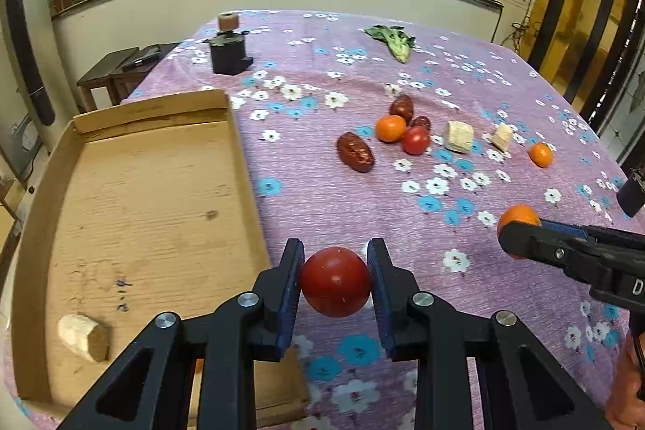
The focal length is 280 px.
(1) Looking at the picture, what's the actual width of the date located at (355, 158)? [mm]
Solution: around 29 mm
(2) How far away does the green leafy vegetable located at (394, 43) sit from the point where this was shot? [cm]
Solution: around 50.3 cm
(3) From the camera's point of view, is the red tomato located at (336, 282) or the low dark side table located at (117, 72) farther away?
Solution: the low dark side table
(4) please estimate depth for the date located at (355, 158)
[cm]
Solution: around 26.2 cm
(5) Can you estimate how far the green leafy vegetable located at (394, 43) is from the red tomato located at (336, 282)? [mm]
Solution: around 519 mm
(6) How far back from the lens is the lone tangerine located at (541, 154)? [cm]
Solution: around 30.2 cm
